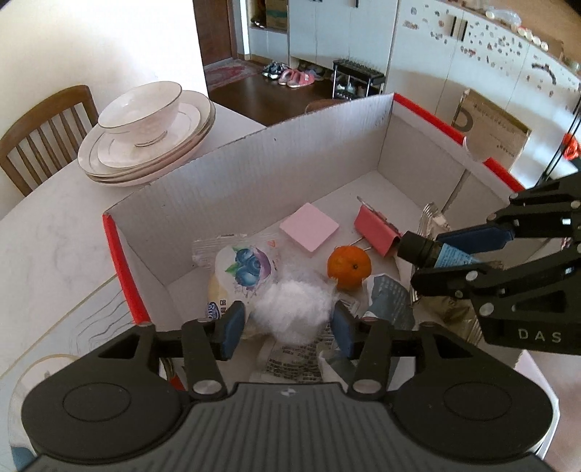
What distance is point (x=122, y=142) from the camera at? The z-distance from the camera to point (x=122, y=142) is 27.9 cm.
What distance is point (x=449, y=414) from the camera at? The z-distance from the camera to point (x=449, y=414) is 4.2 cm.
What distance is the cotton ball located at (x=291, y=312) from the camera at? The z-distance from the camera to the cotton ball located at (x=291, y=312) is 13.1 cm.
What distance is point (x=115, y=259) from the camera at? The z-distance from the camera to point (x=115, y=259) is 12.7 cm.
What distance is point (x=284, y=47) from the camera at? The z-distance from the camera to point (x=284, y=47) is 205.2 cm.
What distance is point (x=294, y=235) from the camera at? The z-distance from the camera to point (x=294, y=235) is 24.6 cm.
